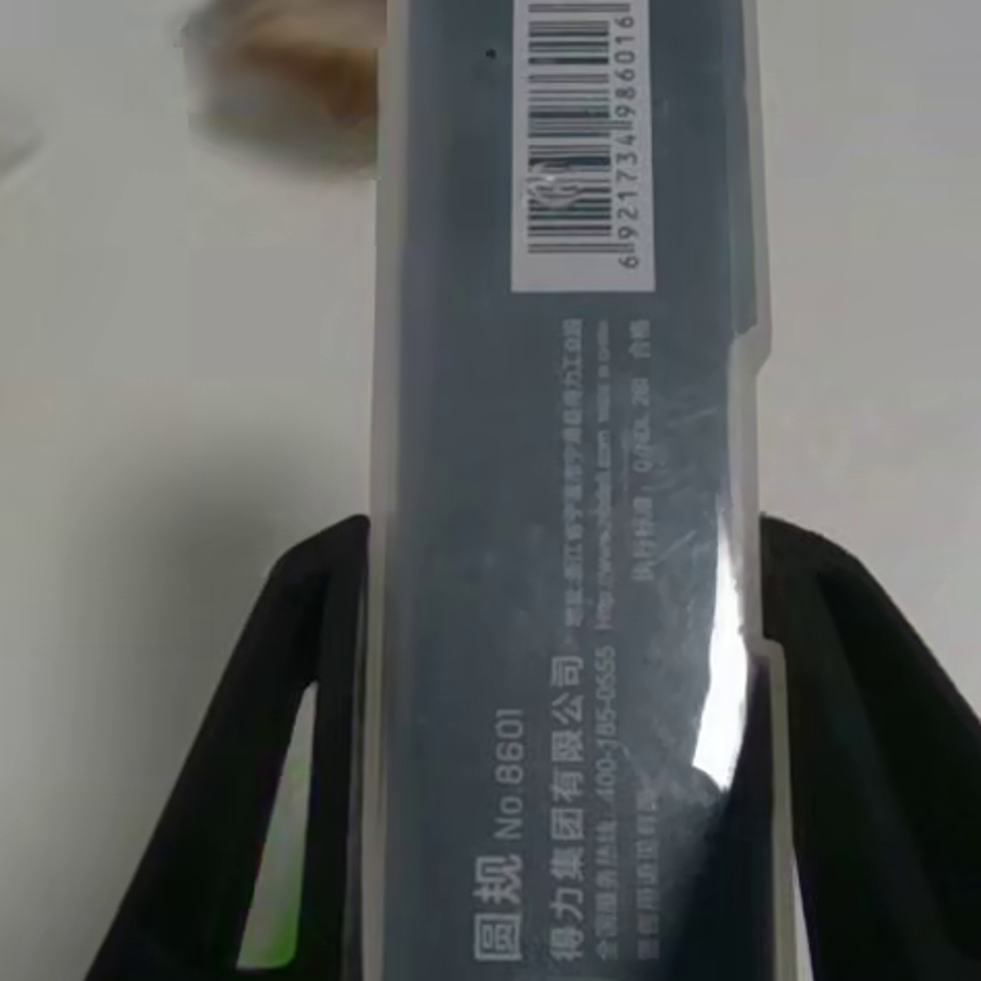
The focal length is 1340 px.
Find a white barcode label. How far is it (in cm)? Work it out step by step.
Location: (578, 152)
Endpoints: (514, 131), (650, 131)
Size in the image = 650 − 514 = 136 px
Real size ≈ 1.1 cm
Distance from the camera = focal length × real size ÷ size in the image = 1340 × 1.1 ÷ 136 = 10.8 cm
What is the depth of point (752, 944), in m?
0.093
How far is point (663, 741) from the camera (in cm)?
9.6
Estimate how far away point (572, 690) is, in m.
0.096
